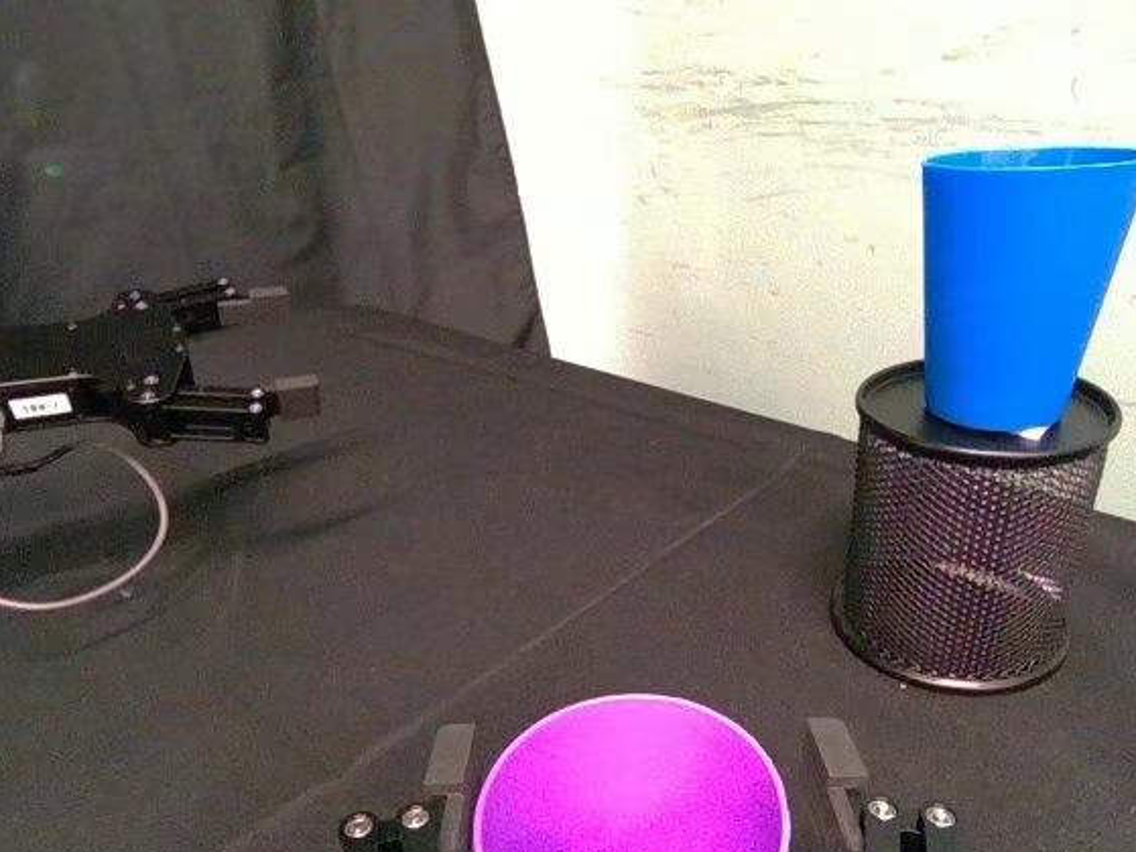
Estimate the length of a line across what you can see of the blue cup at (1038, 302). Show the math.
Actual size: about 9.2 cm
Opposite edges: (1038, 149), (1038, 426)
Apparent size = 426 - 149 = 277 px
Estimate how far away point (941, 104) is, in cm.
61.9
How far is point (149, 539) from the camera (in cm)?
43.4
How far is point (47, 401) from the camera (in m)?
0.33
